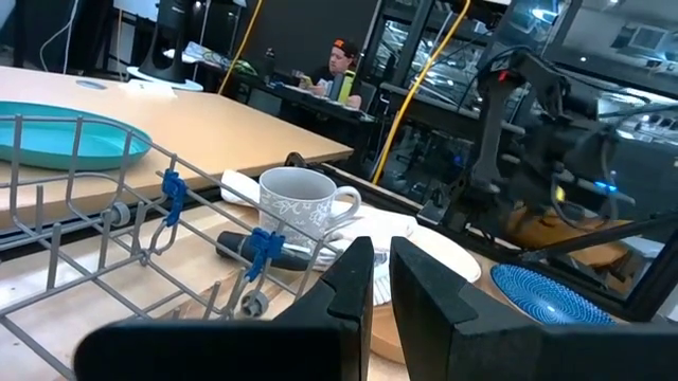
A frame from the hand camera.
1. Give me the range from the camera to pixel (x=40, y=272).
Somewhere near 12.1 inches.
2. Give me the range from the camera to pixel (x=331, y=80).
Somewhere near 94.8 inches.
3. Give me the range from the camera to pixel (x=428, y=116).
Somewhere near 45.1 inches.
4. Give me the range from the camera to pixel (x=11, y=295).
Somewhere near 10.9 inches.
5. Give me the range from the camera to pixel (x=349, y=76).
Somewhere near 93.3 inches.
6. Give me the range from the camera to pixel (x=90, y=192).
Somewhere near 18.1 inches.
